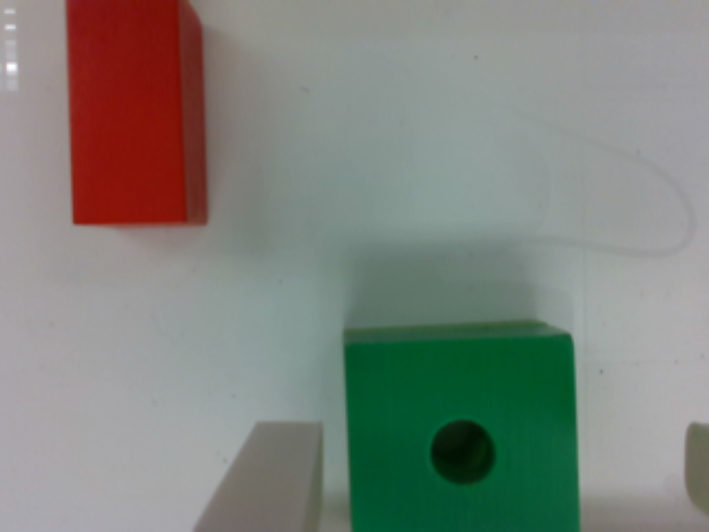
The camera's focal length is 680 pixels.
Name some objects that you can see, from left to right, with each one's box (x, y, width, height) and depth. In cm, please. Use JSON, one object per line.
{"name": "red block", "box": [66, 0, 140, 224], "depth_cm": 17.1}
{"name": "green block", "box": [346, 321, 234, 211], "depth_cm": 19.9}

